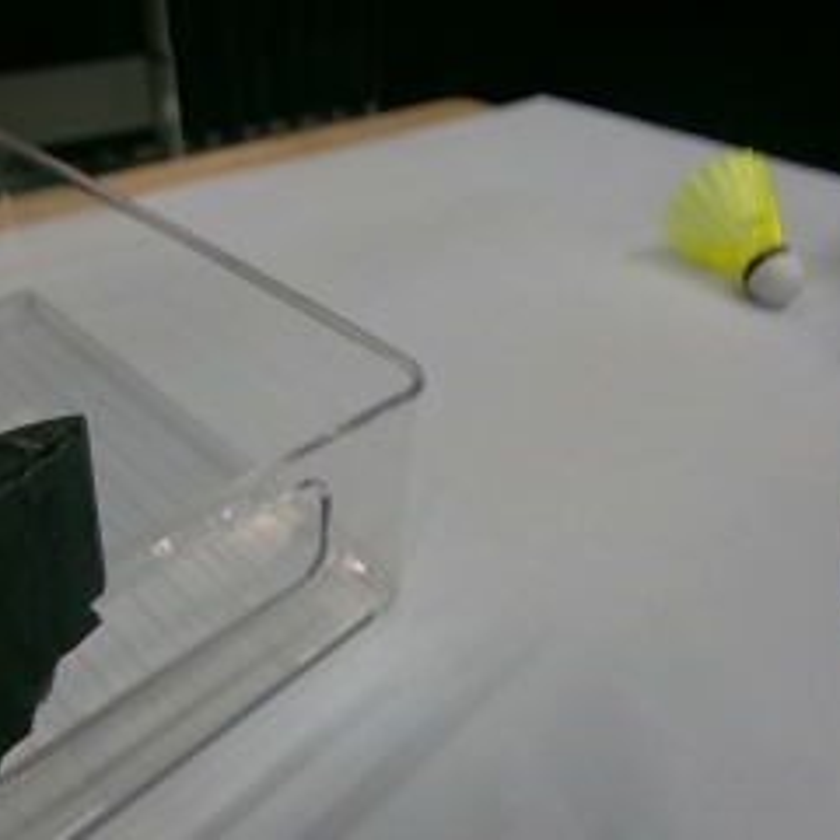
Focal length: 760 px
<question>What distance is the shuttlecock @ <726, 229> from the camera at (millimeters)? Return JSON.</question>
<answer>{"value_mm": 404}</answer>
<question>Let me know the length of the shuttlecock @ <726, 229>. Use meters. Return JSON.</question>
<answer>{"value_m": 0.075}</answer>
